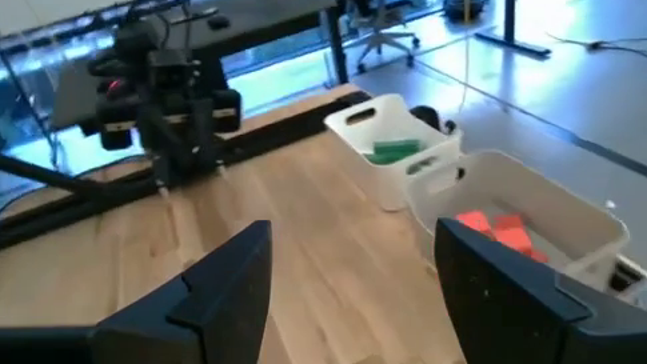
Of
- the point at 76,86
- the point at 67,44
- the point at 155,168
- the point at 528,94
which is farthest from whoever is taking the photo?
the point at 67,44

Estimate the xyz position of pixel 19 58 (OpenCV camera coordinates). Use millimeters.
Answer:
(-2162, -881, 2971)

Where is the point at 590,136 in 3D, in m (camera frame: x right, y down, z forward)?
(1.277, -0.219, 2.074)

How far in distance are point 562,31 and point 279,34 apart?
9.602 ft

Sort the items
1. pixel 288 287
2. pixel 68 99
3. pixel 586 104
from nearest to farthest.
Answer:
pixel 288 287 → pixel 68 99 → pixel 586 104

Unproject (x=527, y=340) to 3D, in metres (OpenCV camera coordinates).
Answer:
(0.032, 0.025, 0.069)

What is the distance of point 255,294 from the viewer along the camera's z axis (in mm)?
88

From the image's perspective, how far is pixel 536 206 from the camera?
0.50m

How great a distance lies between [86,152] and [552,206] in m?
3.06

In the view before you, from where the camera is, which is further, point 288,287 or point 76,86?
point 76,86

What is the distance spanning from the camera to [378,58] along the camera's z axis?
3.57 metres

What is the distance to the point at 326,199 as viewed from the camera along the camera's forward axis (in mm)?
659

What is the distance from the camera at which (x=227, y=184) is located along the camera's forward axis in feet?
2.46

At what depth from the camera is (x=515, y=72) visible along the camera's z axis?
2.84 m

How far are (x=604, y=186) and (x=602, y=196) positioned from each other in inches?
3.06

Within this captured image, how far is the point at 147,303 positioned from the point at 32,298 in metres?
0.67

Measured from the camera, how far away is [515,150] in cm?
210.3

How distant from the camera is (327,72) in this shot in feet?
11.06

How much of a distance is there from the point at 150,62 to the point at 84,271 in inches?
12.53

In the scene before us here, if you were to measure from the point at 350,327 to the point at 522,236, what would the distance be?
7.82 inches

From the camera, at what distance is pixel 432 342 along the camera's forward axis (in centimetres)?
43.3

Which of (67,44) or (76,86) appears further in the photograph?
(67,44)

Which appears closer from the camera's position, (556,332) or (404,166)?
(556,332)
